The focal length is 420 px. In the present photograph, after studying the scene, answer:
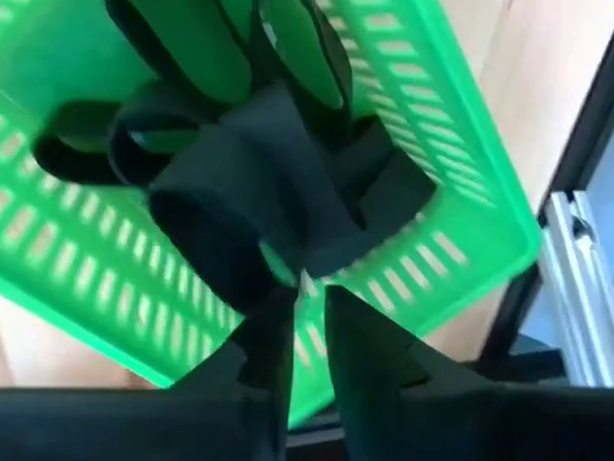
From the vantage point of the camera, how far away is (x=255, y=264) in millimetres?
114

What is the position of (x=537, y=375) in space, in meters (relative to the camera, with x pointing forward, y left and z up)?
(0.249, -0.133, -0.084)

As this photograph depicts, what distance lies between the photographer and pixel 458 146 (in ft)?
0.382

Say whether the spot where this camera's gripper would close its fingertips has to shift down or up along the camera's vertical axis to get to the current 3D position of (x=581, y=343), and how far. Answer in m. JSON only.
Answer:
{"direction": "down", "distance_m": 0.031}

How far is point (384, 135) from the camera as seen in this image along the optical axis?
145 millimetres

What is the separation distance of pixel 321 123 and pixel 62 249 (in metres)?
0.089

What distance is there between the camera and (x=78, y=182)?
0.391 ft

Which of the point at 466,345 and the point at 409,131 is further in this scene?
the point at 466,345

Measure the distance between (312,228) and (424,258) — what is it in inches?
1.72

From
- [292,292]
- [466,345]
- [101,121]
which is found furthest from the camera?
[466,345]

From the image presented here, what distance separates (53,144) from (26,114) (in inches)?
0.49

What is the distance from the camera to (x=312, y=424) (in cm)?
23.4

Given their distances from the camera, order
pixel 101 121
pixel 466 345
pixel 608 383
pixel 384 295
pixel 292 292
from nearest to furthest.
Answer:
pixel 292 292, pixel 101 121, pixel 384 295, pixel 608 383, pixel 466 345

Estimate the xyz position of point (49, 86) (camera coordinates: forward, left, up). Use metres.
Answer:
(0.118, 0.077, 0.043)

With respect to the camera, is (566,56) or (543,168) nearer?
(566,56)

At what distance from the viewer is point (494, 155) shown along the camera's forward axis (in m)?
0.107

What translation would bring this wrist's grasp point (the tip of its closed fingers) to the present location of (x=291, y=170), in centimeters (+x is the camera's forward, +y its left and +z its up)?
(0.4, 0.6, 3.6)

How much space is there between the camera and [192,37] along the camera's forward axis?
121 millimetres

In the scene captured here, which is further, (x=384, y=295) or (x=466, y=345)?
(x=466, y=345)

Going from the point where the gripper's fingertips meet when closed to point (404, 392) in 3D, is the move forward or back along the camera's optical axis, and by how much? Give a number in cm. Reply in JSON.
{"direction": "back", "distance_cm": 5.2}

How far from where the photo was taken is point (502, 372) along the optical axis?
252 mm

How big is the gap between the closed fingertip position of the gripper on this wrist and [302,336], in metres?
0.052

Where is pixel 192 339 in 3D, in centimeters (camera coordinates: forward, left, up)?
(13.7, 3.9, -3.7)

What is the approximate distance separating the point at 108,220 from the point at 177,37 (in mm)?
61

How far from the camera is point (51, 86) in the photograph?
118 millimetres

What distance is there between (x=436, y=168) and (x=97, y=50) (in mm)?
111

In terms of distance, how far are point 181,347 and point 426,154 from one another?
0.101 metres
